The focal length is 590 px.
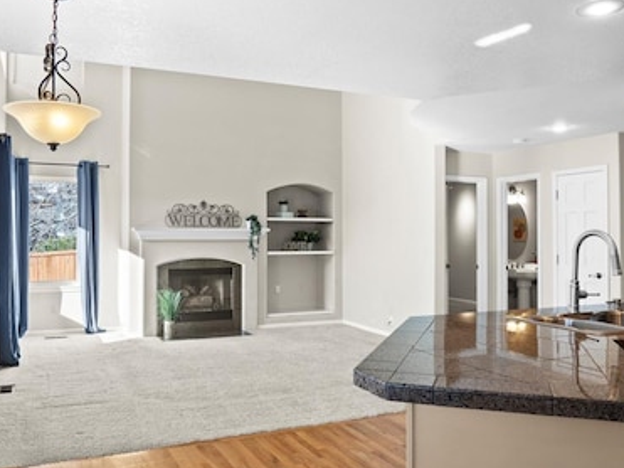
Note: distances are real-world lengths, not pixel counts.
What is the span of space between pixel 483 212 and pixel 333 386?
3.56 m

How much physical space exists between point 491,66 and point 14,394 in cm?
452

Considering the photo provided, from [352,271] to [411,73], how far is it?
519 centimetres

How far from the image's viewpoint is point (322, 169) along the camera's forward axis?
9128 mm

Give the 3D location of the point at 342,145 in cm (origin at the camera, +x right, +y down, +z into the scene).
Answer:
(47, -138, 923)

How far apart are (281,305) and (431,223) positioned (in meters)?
3.00

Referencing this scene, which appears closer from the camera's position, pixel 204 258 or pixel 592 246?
pixel 592 246

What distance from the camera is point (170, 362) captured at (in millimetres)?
6227

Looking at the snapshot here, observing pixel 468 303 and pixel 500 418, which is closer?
pixel 500 418

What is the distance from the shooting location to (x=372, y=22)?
2.96m

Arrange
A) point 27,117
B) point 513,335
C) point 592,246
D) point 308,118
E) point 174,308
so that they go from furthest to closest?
point 308,118
point 174,308
point 592,246
point 27,117
point 513,335

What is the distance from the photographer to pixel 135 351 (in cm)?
681

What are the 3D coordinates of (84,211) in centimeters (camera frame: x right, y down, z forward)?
(-299, -30, 769)

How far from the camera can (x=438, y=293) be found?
6.97 meters

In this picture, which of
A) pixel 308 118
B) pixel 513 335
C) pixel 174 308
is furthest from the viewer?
pixel 308 118

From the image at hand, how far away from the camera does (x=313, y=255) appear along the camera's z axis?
9289mm

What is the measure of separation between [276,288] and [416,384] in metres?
7.46

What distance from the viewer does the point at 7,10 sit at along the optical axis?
8.95ft

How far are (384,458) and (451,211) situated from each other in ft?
20.0

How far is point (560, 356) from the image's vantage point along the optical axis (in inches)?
80.3

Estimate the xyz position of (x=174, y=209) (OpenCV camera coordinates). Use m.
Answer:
(-1.92, -0.34, 8.14)

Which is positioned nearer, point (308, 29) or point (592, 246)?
point (308, 29)

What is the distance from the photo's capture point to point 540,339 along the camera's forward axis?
2350 mm
